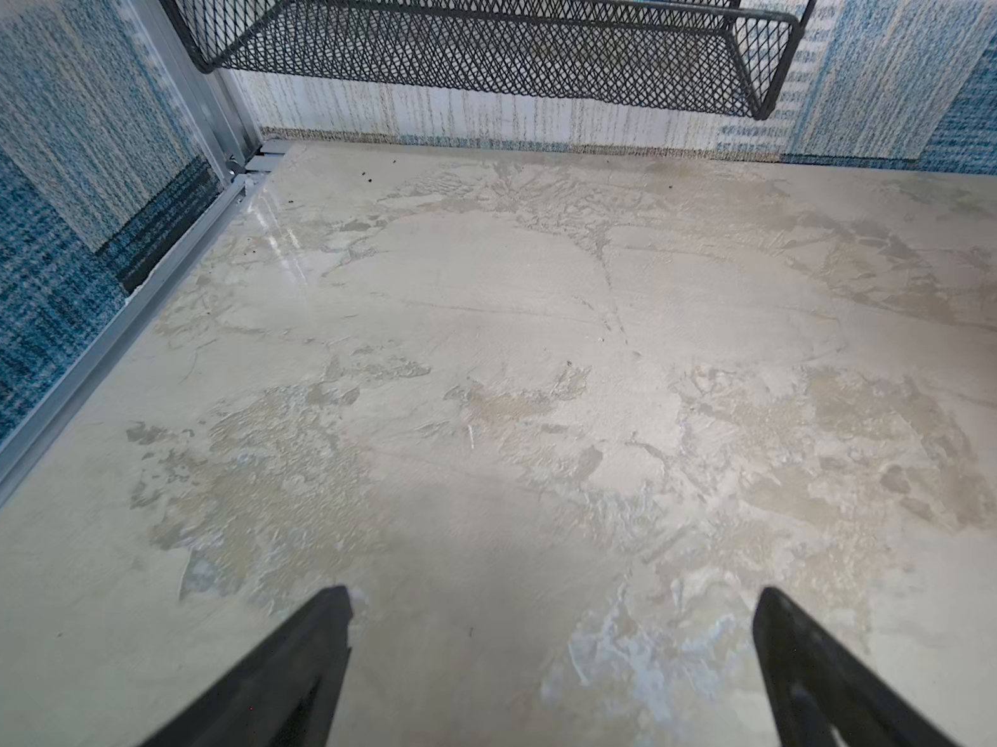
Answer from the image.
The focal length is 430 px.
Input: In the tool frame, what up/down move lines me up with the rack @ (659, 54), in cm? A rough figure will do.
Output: It's 14 centimeters up in the gripper's frame.
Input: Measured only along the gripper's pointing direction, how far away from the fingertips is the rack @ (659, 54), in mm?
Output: Estimated 304 millimeters.
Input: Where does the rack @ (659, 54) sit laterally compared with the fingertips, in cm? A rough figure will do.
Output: Looks like 8 centimeters to the right.
